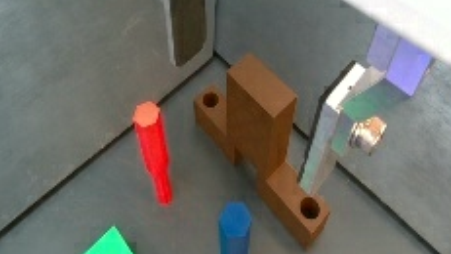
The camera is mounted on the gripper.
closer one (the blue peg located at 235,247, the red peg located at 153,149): blue peg
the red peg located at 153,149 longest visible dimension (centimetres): 9.6
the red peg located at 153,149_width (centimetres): 2.4
